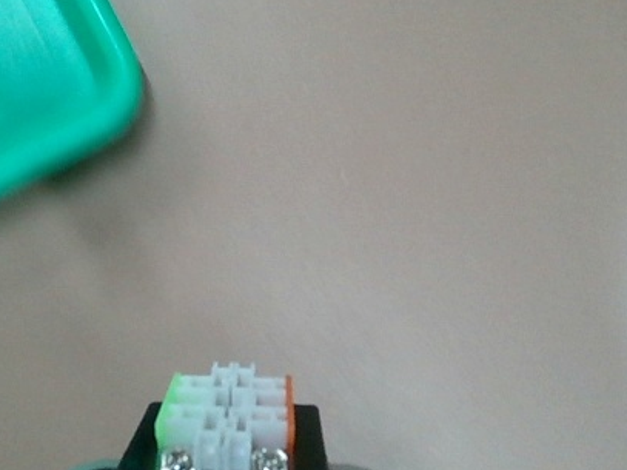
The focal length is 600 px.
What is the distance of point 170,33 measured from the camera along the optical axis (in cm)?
27.1

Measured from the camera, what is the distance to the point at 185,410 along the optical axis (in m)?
0.130

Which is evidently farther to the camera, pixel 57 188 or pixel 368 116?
pixel 368 116

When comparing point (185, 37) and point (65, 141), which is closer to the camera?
point (65, 141)

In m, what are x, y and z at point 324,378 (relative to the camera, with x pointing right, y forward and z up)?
(0.005, 0.308, -0.074)

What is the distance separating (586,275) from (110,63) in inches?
10.26

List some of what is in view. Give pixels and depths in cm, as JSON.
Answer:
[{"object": "whitish button", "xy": [225, 436], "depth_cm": 12.0}]

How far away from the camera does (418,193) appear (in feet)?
0.997

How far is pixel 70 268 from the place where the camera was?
276 millimetres

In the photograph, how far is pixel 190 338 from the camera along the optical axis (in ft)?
0.957

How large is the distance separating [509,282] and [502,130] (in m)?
0.079

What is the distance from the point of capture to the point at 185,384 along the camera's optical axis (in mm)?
140

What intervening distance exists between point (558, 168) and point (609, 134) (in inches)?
1.26

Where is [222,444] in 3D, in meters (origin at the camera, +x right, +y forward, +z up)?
(-0.018, 0.119, -0.042)

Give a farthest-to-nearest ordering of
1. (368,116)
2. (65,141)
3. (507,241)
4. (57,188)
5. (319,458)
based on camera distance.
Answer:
(507,241) → (368,116) → (57,188) → (65,141) → (319,458)

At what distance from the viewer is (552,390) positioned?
1.093 feet

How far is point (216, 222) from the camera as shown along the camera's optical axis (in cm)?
28.6

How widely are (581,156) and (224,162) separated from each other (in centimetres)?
18.3
